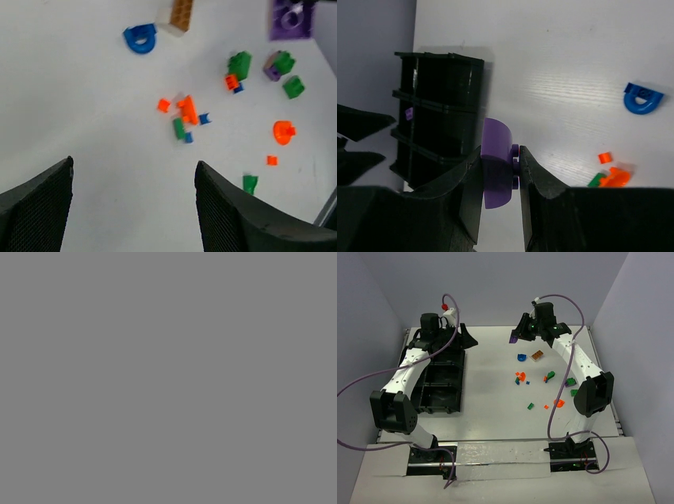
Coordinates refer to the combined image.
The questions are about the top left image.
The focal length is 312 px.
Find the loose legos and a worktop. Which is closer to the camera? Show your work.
Loose legos: at (185, 108), depth ≈ 46.4 cm
Worktop: at (11, 54), depth ≈ 37.9 cm
Compare the depths: 37.9 < 46.4
Answer: worktop
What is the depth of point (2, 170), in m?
0.348
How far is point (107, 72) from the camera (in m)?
0.437
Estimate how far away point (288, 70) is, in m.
0.572
